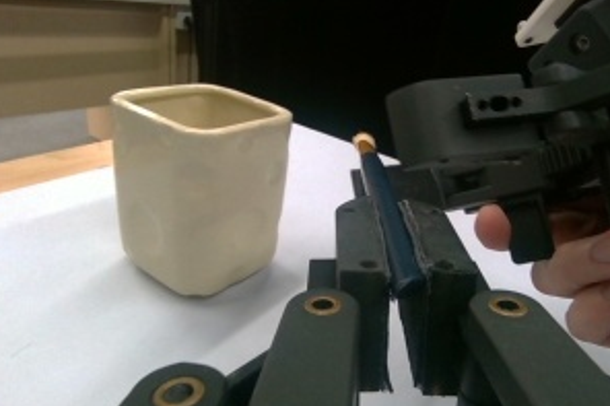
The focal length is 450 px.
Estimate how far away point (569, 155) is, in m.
0.158
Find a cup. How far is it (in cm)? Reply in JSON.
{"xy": [200, 134], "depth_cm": 21.9}
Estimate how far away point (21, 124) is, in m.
1.688
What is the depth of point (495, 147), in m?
0.123
